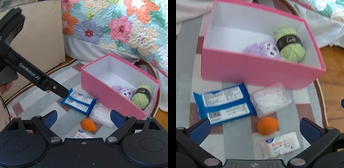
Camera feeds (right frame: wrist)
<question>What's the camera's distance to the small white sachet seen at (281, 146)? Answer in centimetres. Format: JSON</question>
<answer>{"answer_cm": 29.3}</answer>
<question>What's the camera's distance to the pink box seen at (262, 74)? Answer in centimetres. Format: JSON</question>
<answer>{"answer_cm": 32.3}</answer>
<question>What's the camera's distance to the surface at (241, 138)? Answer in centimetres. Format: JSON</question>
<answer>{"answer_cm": 29.3}</answer>
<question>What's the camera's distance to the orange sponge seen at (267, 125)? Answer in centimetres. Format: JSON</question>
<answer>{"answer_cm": 29.6}</answer>
